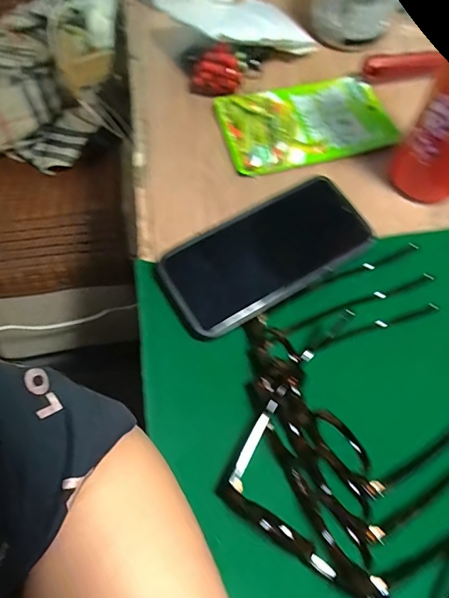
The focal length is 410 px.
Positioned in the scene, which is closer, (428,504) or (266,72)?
(428,504)

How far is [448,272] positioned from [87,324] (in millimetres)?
760

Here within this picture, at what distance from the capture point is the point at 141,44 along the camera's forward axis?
1.494 ft

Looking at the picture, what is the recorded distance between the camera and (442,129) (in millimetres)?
304

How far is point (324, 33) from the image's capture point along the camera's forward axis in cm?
46.4

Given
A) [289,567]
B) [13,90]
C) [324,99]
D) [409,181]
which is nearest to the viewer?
[289,567]

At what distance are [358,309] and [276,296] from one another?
0.065m

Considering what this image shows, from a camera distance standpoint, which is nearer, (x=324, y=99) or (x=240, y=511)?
(x=240, y=511)

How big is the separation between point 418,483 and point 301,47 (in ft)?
1.384

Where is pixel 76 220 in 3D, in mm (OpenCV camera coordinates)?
(-292, -155, 813)

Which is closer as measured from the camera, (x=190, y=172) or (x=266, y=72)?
(x=190, y=172)

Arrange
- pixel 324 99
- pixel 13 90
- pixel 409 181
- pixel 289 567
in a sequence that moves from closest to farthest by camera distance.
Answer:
pixel 289 567 < pixel 409 181 < pixel 324 99 < pixel 13 90

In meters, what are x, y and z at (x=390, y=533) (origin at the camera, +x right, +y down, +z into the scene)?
(0.099, 0.139, 0.246)

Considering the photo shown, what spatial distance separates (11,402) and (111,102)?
2.687 feet

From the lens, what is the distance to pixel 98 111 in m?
0.853

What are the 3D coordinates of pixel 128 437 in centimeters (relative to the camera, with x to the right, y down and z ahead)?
(-4.8, 6.9, 20.4)

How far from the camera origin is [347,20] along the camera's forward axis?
1.416ft

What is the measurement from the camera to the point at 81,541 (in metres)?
0.165

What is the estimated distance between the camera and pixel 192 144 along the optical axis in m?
0.394

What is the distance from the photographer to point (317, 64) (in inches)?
17.96

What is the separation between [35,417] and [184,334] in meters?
0.140

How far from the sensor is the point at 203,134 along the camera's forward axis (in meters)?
0.399

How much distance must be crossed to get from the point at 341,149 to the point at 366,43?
17.3cm
